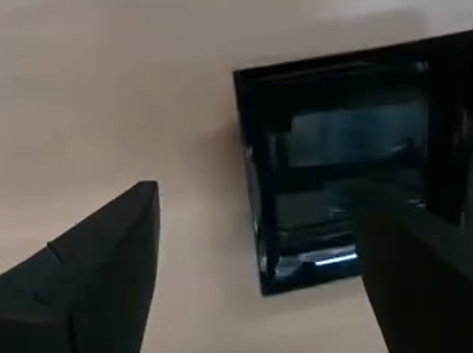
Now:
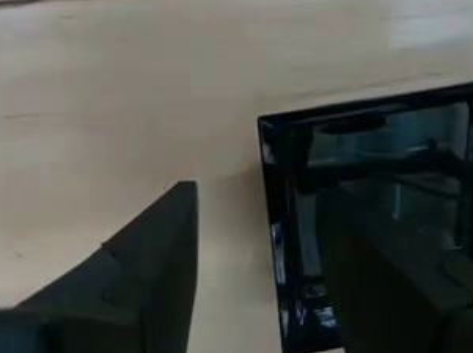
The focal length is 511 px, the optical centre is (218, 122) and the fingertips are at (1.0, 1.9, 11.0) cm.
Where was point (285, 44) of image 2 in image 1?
[254, 11]
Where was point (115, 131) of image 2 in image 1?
[107, 92]
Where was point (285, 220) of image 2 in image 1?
[262, 173]
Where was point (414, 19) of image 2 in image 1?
out of view
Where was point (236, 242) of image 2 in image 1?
[218, 191]
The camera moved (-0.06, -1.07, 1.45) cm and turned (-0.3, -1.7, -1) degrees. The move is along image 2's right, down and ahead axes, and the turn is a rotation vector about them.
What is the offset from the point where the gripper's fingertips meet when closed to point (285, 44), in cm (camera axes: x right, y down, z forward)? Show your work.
In image 1: (254, 11)
Lens distortion: small
Without the rotation = (254, 11) rotated by (0.3, 1.7, 1) degrees = (271, 9)
Parallax in y = 9 - 44 = -35 px
Pixels from centre = 9 - 122 = -113 px
Depth = (focal length * move down - pixels from centre * move ahead) / parallax = (511 * (-1.07) - (-113) * 1.45) / (-35) = (-546.77 - (-163.85)) / (-35) = -382.92 / (-35) = 10.9 cm
Right of the camera = (x - centre x) * depth / focal length = (285 - 218) * 10.9 / 511 = 1.4 cm
Down from the camera = (y - centre y) * depth / focal length = (44 - 122) * 10.9 / 511 = -1.7 cm
From the fingertips = (right, down, depth) - fingertips = (1.4, -1.7, 10.9) - (1.0, 1.9, 11.0) = (0.4, -3.6, -0.1) cm
Between the fingers? no
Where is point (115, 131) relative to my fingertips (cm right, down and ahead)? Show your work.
In image 1: (107, 92)
Lens distortion: small
Without the rotation = (107, 92) rotated by (0.3, 1.7, 1) degrees = (123, 88)
Parallax in y = 88 - 131 = -43 px
Pixels from centre = 88 - 122 = -34 px
Depth = (focal length * move down - pixels from centre * move ahead) / parallax = (511 * (-1.07) - (-34) * 1.45) / (-43) = (-546.77 - (-49.3)) / (-43) = -497.47 / (-43) = 11.6 cm
Right of the camera = (x - centre x) * depth / focal length = (115 - 218) * 11.6 / 511 = -2.3 cm
Down from the camera = (y - centre y) * depth / focal length = (131 - 122) * 11.6 / 511 = 0.2 cm
From the fingertips = (right, down, depth) - fingertips = (-2.3, 0.2, 11.6) - (1.0, 1.9, 11.0) = (-3.3, -1.7, 0.6) cm
Between the fingers? maybe
